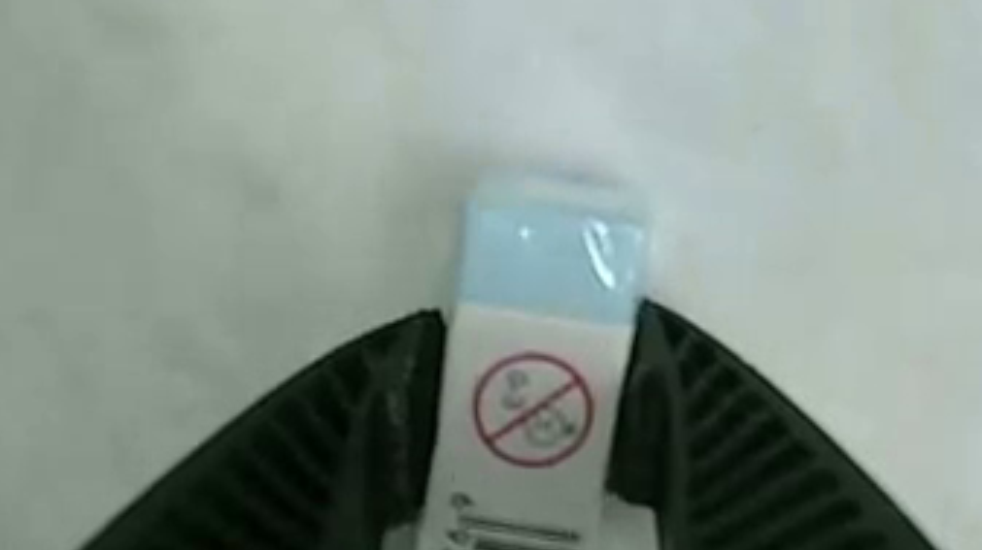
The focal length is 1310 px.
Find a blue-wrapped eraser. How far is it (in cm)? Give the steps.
Location: (555, 245)
Opposite edges: (465, 237), (644, 261)
Size in the image = √((644 − 465)² + (261 − 237)²) = 181 px
True size ≈ 1.8 cm
Depth = focal length × true size / size in the image = 1310 × 1.8 / 181 = 13.0 cm
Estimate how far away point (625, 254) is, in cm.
12.9
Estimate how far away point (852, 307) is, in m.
0.145
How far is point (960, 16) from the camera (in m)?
0.138
